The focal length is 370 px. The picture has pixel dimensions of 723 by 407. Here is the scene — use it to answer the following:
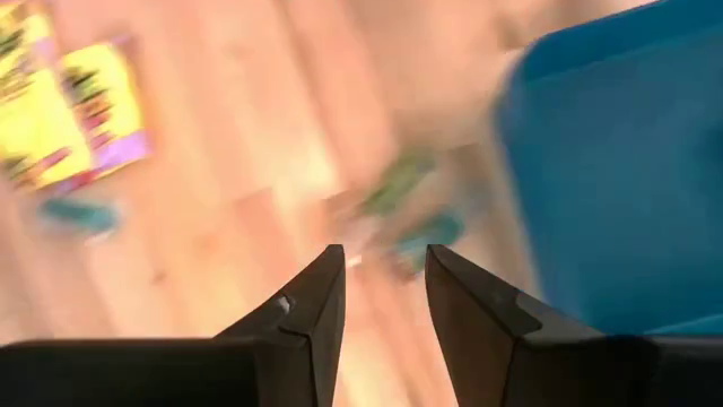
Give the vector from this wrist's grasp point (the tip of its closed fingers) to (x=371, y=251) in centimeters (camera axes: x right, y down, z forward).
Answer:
(-0.4, 1.3, 12.2)

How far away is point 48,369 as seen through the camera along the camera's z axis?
33 mm

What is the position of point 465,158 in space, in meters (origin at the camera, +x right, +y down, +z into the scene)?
(0.064, -0.026, 0.223)

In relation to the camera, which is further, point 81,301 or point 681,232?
point 81,301

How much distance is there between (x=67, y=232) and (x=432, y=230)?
0.242 metres

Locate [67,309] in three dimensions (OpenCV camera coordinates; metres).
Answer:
(-0.200, 0.074, 0.248)

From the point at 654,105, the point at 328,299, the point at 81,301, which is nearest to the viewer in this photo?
the point at 328,299

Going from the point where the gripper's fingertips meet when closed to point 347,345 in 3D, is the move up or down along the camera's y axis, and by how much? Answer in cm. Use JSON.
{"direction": "down", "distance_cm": 7.4}

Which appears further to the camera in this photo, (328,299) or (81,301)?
(81,301)

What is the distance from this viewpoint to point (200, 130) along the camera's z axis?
0.234 metres

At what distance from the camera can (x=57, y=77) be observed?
0.722ft

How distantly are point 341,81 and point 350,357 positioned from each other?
17.5 cm

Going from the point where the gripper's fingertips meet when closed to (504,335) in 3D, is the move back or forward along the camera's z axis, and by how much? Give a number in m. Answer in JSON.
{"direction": "back", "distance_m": 0.045}

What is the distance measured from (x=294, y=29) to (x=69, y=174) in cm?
16.9

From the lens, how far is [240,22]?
22.8 centimetres

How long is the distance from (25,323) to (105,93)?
0.559 ft

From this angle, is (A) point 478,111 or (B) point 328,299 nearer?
(B) point 328,299

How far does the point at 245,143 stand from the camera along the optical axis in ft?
0.763

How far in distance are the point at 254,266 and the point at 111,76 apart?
147mm

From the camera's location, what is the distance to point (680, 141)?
212 millimetres

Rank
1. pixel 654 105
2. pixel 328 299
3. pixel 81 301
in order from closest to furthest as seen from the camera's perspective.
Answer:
pixel 328 299, pixel 654 105, pixel 81 301

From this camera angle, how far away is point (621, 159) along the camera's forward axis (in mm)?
215

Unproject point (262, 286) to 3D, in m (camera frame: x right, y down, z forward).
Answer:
(-0.063, 0.055, 0.238)

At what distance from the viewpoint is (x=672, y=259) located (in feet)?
0.711

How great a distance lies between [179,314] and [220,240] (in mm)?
59

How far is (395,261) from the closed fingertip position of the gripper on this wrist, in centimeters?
12.3

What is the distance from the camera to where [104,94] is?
224 millimetres
